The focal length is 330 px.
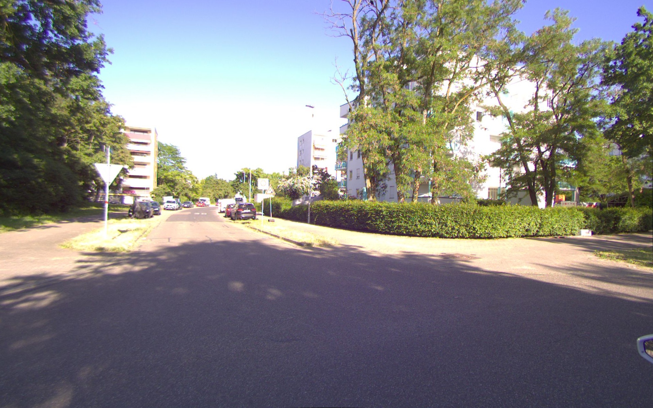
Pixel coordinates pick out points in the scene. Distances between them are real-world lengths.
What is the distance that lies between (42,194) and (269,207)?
19.2 m

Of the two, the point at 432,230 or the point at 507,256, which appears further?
the point at 432,230

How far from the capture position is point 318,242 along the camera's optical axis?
13668mm

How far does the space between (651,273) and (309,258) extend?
9.15 meters

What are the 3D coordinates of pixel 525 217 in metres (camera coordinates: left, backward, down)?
(-9.67, -16.45, 0.50)

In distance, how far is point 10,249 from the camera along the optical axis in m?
9.39

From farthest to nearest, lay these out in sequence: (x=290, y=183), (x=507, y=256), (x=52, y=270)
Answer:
(x=290, y=183) > (x=507, y=256) > (x=52, y=270)

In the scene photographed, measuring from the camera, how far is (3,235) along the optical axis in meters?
11.5

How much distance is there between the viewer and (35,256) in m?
8.56

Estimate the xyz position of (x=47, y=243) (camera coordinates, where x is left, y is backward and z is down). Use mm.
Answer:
(8786, -10467, 1116)

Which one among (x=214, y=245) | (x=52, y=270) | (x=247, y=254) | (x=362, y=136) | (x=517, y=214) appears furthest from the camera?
(x=362, y=136)

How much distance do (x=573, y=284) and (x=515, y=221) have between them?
32.1 ft

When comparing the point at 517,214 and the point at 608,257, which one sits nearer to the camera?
the point at 608,257

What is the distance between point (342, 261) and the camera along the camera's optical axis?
9.14m

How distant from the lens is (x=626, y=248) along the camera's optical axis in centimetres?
1262

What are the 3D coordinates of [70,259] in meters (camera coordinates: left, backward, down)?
(6.60, -8.57, 1.31)

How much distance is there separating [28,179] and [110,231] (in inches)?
514

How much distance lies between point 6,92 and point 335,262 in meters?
13.9

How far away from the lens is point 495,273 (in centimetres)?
815

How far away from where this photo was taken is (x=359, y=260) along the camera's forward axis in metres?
9.52

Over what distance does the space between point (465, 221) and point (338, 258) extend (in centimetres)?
827

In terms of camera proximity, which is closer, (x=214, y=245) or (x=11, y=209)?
(x=214, y=245)

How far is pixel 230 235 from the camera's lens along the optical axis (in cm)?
1526
